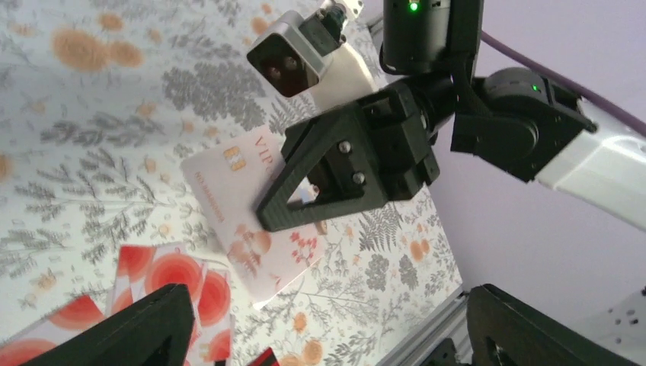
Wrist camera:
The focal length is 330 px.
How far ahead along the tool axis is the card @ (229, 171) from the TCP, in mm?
87 mm
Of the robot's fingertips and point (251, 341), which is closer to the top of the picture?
The robot's fingertips
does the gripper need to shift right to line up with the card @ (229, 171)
No
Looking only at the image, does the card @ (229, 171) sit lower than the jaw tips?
No
